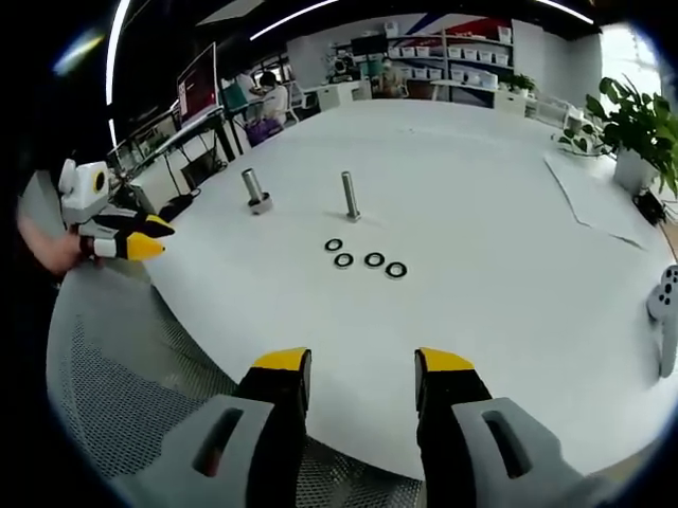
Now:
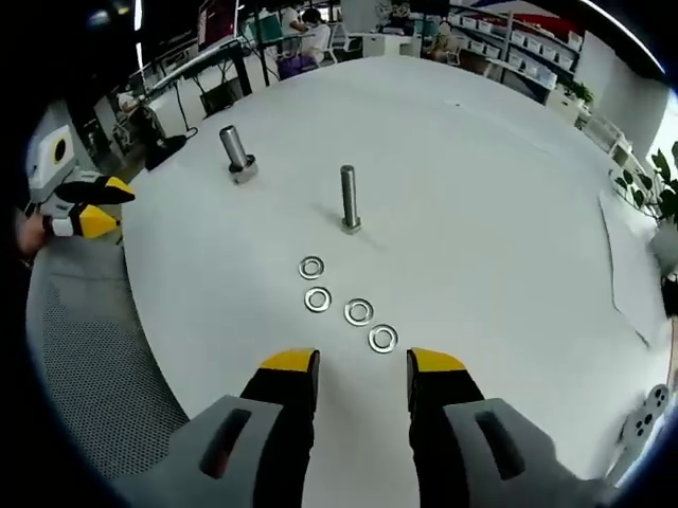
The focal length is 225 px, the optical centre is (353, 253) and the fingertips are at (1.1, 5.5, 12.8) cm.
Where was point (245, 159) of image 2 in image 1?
[261, 195]
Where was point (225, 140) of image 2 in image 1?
[246, 179]
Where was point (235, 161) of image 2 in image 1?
[254, 196]
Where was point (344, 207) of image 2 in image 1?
[347, 202]
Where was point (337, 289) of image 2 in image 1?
[355, 252]
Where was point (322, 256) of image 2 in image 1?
[339, 237]
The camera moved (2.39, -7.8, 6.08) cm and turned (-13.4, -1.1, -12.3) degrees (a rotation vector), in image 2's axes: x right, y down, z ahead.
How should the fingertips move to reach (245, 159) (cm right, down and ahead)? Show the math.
In image 1: (261, 195)
Lens distortion: too large to triangulate
Estimated depth ~ 21.7 cm
Right of the camera ~ -12.2 cm
Down from the camera ~ -10.7 cm
From the fingertips = (right, down, depth) - fingertips = (-12.2, -10.7, 21.7) - (1.1, 5.5, 12.8) = (-13.3, -16.2, 8.9) cm
Would closing now pinch that exact spot? no
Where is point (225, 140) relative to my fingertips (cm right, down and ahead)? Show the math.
In image 1: (246, 179)
Lens distortion: too large to triangulate
Estimated depth ~ 18.5 cm
Right of the camera ~ -13.4 cm
Down from the camera ~ -11.9 cm
From the fingertips = (right, down, depth) - fingertips = (-13.4, -11.9, 18.5) - (1.1, 5.5, 12.8) = (-14.5, -17.4, 5.7) cm
Would closing now pinch that exact spot? no
